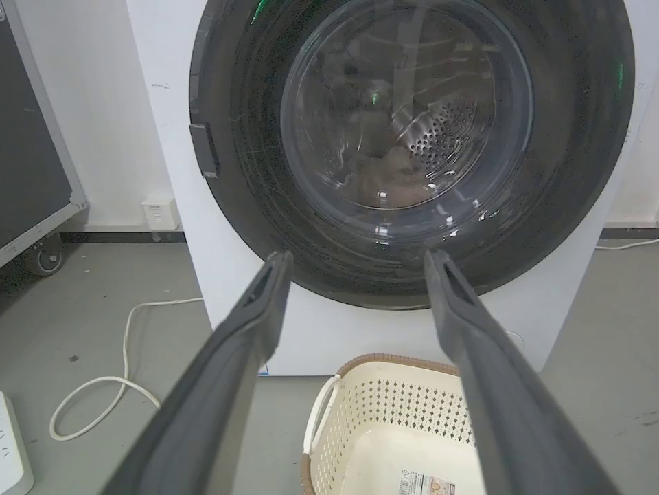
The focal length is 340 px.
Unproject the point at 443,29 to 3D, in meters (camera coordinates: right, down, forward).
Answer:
(0.128, -0.248, 0.360)

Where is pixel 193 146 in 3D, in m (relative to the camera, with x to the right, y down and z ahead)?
(-0.168, -0.124, 0.428)

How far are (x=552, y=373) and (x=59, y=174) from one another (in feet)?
4.514

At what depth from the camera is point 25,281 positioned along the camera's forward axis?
104.5 centimetres

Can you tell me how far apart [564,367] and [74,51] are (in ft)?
4.605

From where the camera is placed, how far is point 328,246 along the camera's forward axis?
1.540ft

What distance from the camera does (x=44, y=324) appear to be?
88.0cm

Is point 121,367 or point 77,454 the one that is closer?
point 77,454

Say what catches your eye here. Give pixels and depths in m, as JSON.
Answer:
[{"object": "perforated steel drum", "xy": [439, 131], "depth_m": 0.435}]

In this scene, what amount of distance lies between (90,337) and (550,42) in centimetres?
102.8

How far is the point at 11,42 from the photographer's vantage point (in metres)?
0.841

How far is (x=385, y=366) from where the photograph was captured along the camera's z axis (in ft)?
1.730

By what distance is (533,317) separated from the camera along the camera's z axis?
0.540 meters

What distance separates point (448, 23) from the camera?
355mm

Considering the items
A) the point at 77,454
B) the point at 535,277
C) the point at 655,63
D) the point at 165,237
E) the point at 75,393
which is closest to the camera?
the point at 655,63

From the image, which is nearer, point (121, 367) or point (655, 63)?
point (655, 63)

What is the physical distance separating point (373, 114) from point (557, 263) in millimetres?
357

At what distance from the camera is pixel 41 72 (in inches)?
36.43
